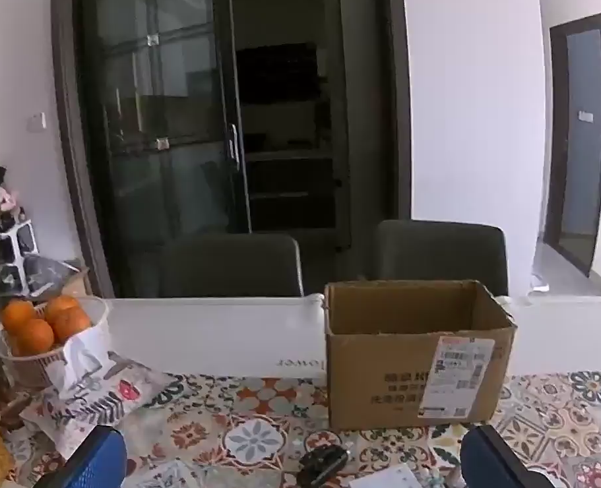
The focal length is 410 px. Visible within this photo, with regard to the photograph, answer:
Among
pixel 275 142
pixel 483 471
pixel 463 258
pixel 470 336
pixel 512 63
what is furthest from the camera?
pixel 275 142

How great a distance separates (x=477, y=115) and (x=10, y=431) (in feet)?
5.859

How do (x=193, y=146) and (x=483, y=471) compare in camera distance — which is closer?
(x=483, y=471)

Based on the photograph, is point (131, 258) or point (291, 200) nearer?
point (131, 258)

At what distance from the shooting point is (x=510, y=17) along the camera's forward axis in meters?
1.357

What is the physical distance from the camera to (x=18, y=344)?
1.929ft

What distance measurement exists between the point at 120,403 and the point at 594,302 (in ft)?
3.410

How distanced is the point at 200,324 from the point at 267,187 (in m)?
2.758

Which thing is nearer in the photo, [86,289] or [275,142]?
[86,289]

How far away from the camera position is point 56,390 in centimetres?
48.7

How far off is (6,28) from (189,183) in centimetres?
143.1

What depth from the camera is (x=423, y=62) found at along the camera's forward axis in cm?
147.1

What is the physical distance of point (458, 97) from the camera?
1.500 meters

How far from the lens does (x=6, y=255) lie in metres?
1.700

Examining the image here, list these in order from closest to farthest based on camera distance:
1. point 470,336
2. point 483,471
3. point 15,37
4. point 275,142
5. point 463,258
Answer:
point 483,471 < point 470,336 < point 463,258 < point 15,37 < point 275,142

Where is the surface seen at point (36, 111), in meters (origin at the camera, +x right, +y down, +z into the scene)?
(-1.314, -0.738, 1.674)

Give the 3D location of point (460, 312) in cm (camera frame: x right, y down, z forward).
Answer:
(25.0, 10.1, 59.1)

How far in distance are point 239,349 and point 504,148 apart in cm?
141.6

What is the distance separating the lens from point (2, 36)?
154.1cm

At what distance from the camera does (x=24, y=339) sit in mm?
583

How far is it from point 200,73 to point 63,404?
158.2 centimetres

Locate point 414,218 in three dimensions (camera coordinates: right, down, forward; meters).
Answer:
(0.481, -0.117, 1.678)

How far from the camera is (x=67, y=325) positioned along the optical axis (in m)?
0.629
